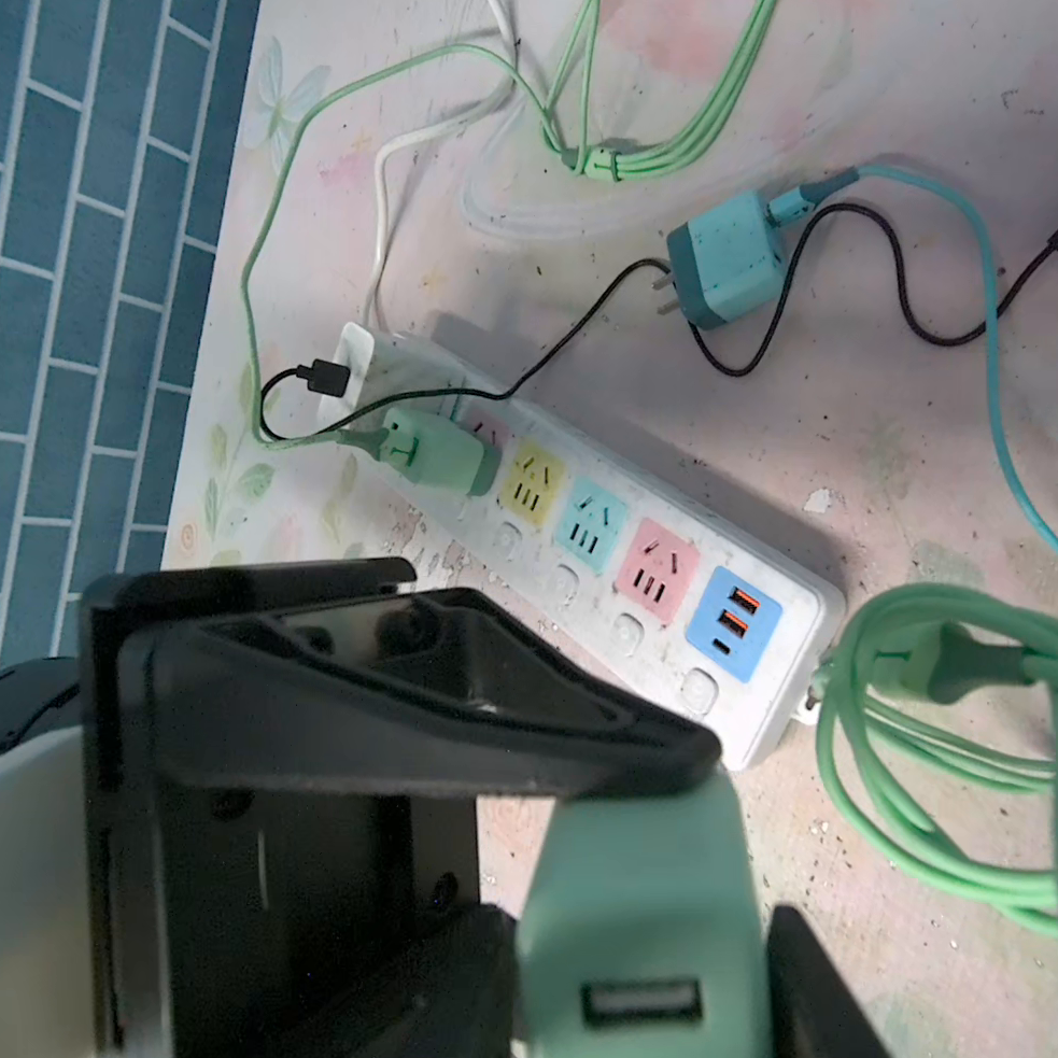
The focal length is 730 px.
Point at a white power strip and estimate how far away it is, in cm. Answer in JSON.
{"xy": [705, 618], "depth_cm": 30.5}
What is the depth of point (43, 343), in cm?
59.0
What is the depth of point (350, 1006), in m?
0.132
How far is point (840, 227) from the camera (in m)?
0.314
